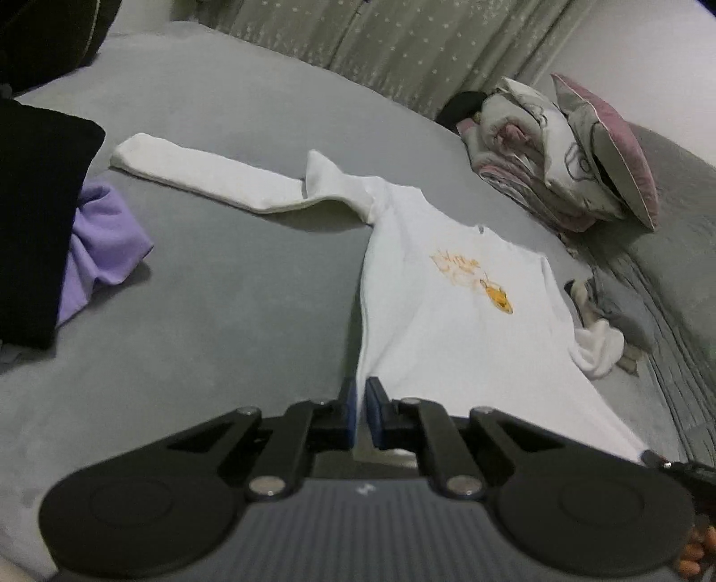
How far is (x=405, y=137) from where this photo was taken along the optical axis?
82.7cm

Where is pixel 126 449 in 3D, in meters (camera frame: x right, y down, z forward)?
(-0.126, 0.074, 0.130)

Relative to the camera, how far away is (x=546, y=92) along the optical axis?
5.785 ft

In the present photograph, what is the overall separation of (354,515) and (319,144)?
56.2cm

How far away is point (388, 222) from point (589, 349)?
38.8 centimetres

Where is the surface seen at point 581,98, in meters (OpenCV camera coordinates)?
(0.739, -0.717, 0.792)

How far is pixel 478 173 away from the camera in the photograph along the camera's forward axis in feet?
3.199

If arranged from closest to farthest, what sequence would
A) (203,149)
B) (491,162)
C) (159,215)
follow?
(159,215) < (203,149) < (491,162)

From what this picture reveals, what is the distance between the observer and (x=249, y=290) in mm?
245

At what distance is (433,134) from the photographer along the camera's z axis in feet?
3.577

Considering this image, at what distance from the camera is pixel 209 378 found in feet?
0.605

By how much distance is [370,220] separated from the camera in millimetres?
381

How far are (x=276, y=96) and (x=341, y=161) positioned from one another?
0.304 m

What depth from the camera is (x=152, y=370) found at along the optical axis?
0.549ft

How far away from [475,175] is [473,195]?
0.264 meters

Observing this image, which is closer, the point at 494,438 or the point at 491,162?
the point at 494,438

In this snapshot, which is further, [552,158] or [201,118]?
[552,158]

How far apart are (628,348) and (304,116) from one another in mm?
820

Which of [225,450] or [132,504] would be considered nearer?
[132,504]

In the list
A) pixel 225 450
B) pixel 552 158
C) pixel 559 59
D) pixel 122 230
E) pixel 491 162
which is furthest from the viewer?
pixel 559 59

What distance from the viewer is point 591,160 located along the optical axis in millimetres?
788

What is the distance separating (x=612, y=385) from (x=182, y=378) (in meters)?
0.635

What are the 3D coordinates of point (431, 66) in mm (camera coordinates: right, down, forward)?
(465, -1717, 1890)
